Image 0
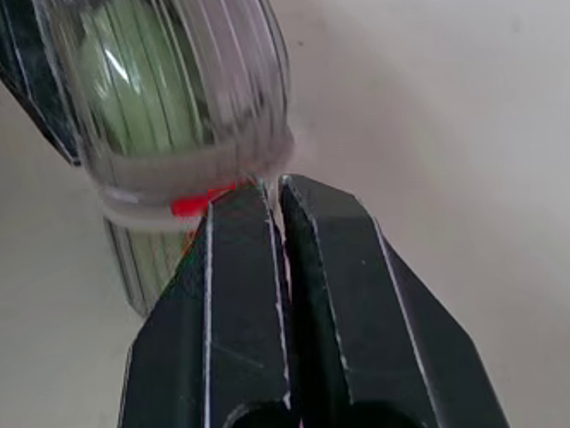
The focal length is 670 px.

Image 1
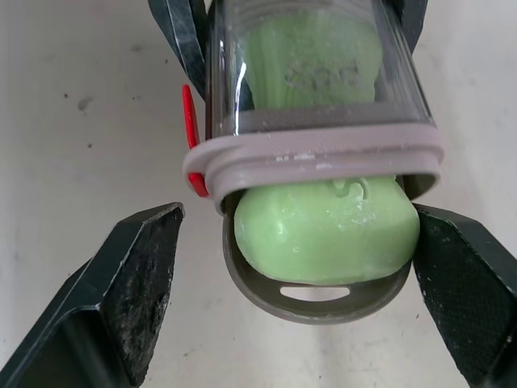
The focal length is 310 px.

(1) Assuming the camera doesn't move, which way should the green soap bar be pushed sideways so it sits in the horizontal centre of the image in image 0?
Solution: right
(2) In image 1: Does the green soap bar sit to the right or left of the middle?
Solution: right
